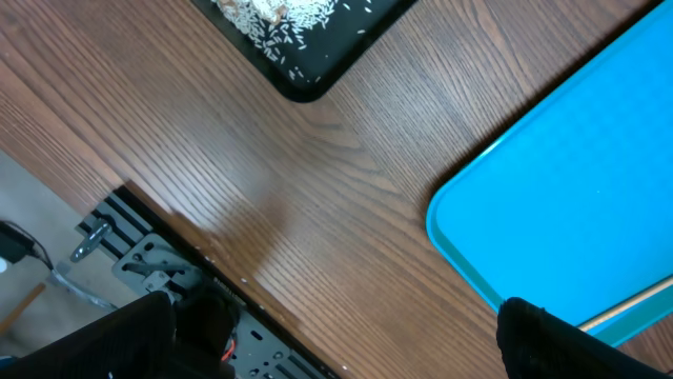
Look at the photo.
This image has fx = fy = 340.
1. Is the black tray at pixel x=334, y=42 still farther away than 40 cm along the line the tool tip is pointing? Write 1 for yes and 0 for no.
0
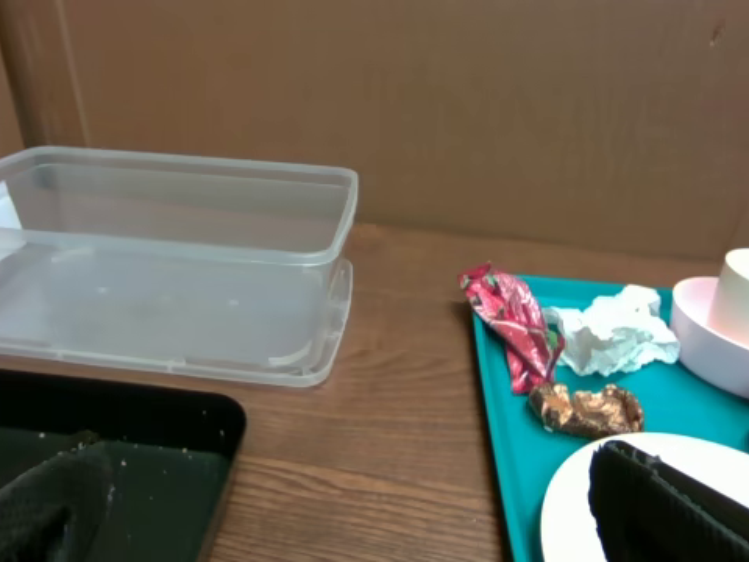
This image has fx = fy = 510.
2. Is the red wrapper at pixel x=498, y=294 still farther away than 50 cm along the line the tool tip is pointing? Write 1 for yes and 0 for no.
0
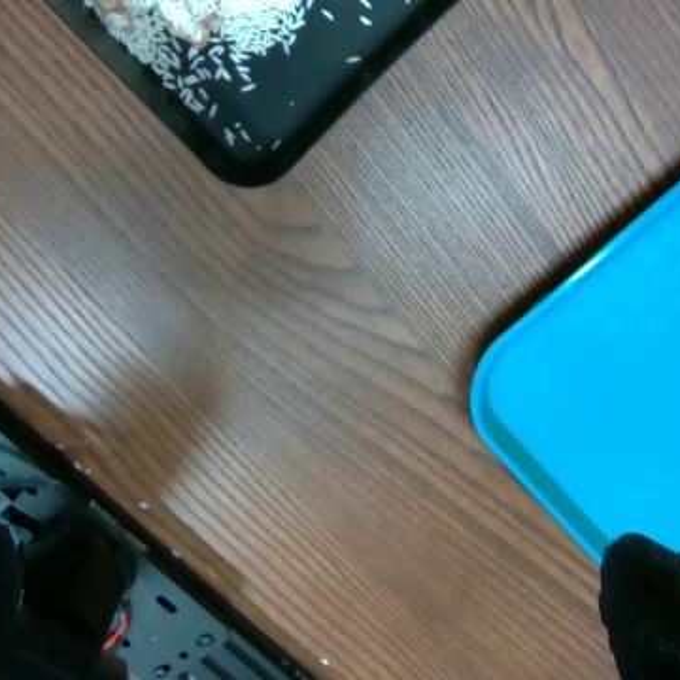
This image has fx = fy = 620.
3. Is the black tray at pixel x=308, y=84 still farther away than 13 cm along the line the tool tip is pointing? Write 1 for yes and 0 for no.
1
